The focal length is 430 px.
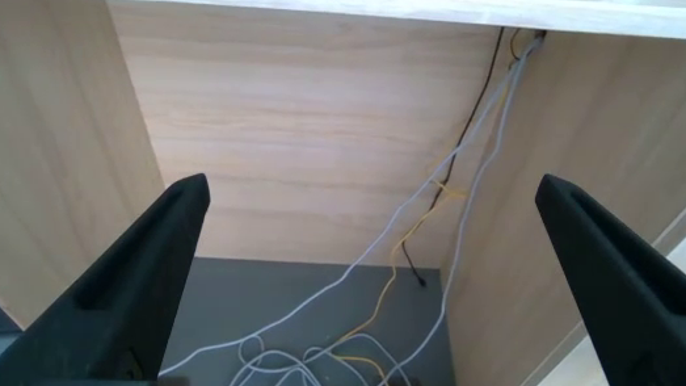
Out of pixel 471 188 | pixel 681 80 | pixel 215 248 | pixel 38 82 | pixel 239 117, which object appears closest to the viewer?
pixel 681 80

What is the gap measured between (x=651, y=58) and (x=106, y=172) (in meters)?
0.879

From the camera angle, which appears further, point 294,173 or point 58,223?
point 294,173

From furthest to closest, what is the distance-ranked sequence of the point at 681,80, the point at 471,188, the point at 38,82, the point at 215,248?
the point at 215,248
the point at 471,188
the point at 38,82
the point at 681,80

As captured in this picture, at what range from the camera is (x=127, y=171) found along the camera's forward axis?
0.928 m

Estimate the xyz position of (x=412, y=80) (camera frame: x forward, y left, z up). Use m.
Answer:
(0.912, -0.142, 0.224)

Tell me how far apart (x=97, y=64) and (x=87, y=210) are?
0.260 metres

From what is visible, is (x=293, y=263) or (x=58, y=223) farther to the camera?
(x=293, y=263)

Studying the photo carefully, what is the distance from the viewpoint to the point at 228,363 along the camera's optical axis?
1123mm

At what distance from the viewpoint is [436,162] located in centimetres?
105.4

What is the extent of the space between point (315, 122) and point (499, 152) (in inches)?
15.64

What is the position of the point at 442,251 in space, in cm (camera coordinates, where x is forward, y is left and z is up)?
(127.8, -28.9, -17.4)

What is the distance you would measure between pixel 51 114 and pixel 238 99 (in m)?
0.355

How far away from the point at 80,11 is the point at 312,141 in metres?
0.491

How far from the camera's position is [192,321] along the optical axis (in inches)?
46.85

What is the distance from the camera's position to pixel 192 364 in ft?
3.662

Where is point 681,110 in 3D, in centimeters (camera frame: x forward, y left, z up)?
(48.1, -36.2, 8.8)

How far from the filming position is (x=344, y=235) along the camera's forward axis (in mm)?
1243

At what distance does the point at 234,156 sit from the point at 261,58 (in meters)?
0.266

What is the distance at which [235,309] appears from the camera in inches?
48.00

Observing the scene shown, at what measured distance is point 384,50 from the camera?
2.863 feet

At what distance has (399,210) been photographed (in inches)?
46.00

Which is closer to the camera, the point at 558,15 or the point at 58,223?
the point at 558,15
